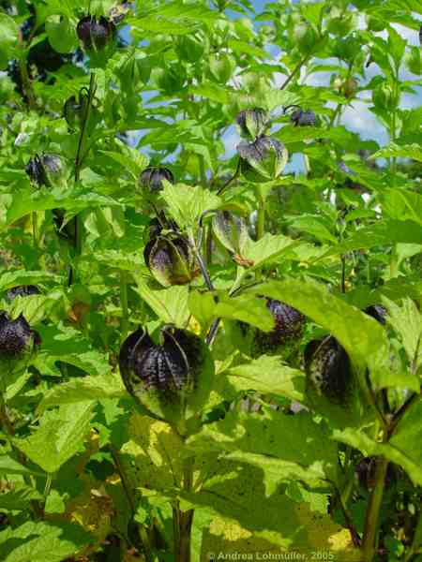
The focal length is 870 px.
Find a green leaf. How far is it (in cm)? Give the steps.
Position in the image: (274, 444)
Edge pixels: (203, 429), (336, 457)
Size in pixels = √((336 − 203)² + (457 − 429)²) = 136 px
Actual size ≈ 5.0 cm
Distance = focal length × actual size / size in pixels = 870 × 5.0 / 136 = 32.0 cm
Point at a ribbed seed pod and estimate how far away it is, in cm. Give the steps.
Position in the image: (328, 369)
Edge pixels: (319, 340), (341, 405)
Size in pixels = √((341 − 319)² + (405 − 340)²) = 69 px
Actual size ≈ 2.3 cm
Distance = focal length × actual size / size in pixels = 870 × 2.3 / 69 = 29.0 cm
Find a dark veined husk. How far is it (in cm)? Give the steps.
Position in the image: (168, 374)
Edge pixels: (134, 332), (198, 421)
Size in pixels = √((198 − 134)² + (421 − 332)²) = 110 px
Actual size ≈ 3.8 cm
Distance = focal length × actual size / size in pixels = 870 × 3.8 / 110 = 30.1 cm
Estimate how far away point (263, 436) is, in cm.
32.1
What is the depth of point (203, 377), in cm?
30.5
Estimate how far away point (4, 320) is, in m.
0.380
